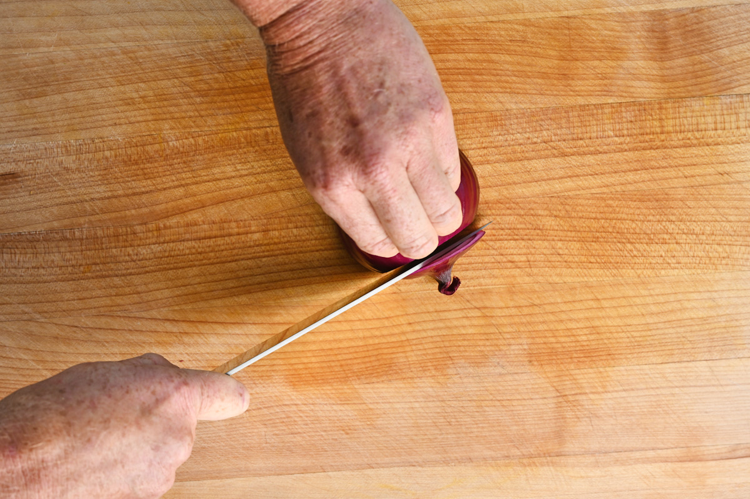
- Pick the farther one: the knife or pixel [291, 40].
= knife
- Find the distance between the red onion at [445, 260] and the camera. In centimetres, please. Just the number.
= 39.7
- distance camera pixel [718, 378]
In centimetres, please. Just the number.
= 44.5
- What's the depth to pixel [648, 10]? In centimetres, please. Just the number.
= 43.3
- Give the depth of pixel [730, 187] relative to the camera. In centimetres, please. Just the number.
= 43.5
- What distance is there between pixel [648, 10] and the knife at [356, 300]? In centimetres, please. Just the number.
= 26.7
